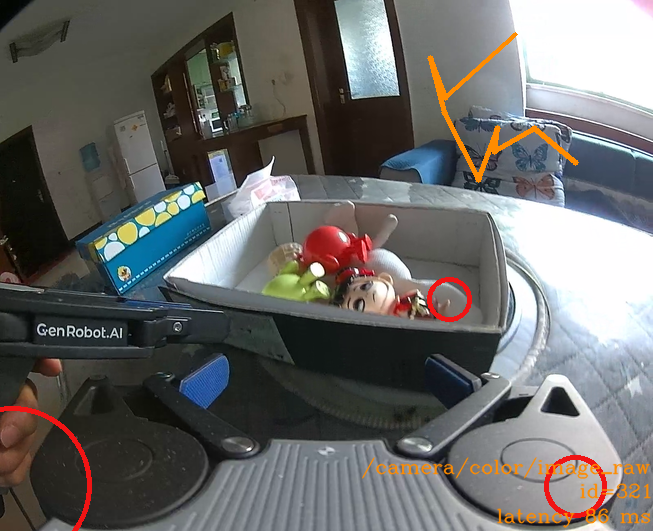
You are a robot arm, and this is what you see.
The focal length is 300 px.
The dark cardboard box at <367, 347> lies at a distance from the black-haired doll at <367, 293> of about 0.044m.
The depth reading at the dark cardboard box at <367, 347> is 0.184m.
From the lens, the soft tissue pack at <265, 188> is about 0.490m away.
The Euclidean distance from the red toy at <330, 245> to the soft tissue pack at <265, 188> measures 0.276m.
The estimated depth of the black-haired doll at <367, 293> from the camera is 0.214m.
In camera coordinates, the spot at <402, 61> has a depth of 1.552m.
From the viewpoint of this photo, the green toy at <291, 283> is 0.245m away.
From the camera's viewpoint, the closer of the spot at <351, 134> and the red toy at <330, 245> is the red toy at <330, 245>.
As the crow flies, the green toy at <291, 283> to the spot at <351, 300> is 0.056m.
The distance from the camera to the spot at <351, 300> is 0.216m.
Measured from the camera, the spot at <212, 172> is 3.523m away.
